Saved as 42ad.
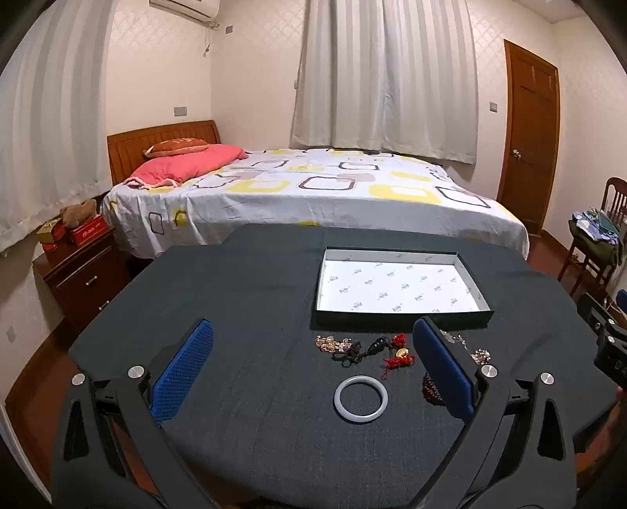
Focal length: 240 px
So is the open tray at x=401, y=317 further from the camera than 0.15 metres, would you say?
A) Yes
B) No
A
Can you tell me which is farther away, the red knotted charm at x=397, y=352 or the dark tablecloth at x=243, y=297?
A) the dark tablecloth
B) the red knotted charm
A
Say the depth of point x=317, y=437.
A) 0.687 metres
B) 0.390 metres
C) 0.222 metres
C
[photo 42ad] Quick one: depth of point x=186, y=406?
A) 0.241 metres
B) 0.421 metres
A
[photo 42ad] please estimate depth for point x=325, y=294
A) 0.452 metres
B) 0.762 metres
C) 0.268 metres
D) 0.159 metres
A
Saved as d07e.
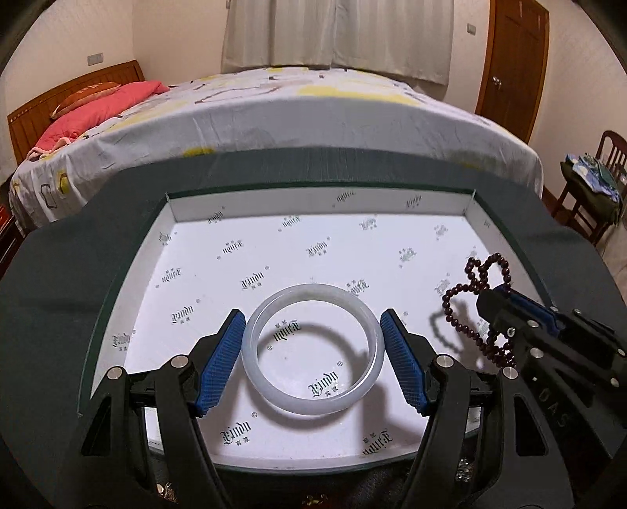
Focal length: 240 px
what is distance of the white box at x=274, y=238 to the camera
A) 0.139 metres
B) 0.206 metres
B
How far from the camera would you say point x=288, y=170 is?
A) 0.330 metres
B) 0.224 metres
A
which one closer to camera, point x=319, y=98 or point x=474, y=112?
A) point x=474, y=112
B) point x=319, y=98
B
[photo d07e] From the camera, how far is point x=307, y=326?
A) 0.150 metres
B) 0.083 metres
A
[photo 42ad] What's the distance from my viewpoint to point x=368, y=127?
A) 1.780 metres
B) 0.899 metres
A
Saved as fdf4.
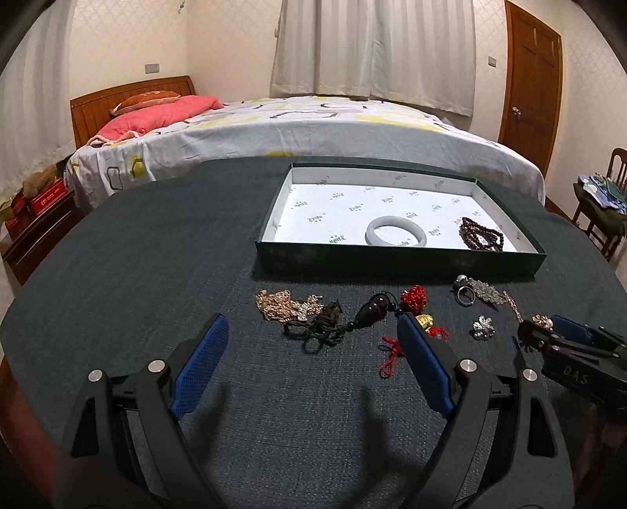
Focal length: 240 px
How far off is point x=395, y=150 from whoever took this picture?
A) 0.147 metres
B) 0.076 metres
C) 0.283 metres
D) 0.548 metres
D
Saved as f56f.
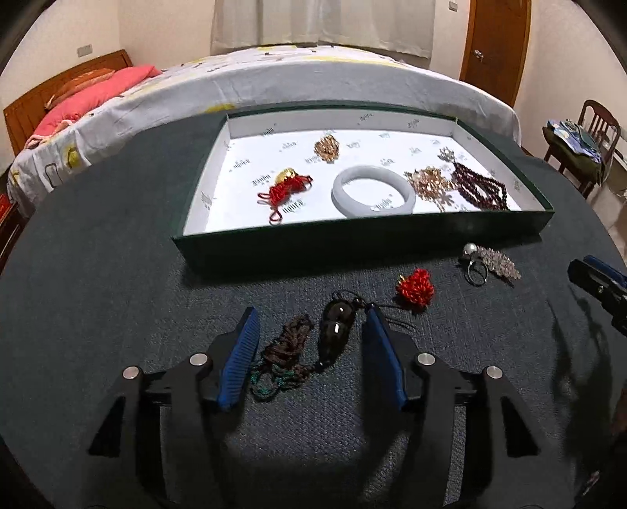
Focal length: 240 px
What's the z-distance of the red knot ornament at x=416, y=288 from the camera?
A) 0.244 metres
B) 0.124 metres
B
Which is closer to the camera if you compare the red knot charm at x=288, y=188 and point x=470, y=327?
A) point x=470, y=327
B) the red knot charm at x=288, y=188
A
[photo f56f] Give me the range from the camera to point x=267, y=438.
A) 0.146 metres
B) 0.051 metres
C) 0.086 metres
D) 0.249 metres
C
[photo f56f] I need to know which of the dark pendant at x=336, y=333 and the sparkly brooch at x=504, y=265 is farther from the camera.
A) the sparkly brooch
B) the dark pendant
A
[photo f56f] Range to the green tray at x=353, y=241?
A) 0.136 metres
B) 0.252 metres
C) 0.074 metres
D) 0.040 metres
A
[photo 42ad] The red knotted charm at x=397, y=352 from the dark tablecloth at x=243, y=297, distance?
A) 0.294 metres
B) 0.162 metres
A
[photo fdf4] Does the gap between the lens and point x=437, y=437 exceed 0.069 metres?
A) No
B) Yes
B
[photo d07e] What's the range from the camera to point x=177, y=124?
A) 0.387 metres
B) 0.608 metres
A
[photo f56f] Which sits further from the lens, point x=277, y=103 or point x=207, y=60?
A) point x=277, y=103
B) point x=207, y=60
B
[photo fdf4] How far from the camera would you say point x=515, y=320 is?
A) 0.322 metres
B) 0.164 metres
B
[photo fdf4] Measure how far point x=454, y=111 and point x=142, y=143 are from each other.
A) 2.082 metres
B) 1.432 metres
A
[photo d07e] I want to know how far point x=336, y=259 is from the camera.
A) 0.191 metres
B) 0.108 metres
A
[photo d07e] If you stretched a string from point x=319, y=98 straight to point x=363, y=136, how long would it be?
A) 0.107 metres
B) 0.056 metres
A
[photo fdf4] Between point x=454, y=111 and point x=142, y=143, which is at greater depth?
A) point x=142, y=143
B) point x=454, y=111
B
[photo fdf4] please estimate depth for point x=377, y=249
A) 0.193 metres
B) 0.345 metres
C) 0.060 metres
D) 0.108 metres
A
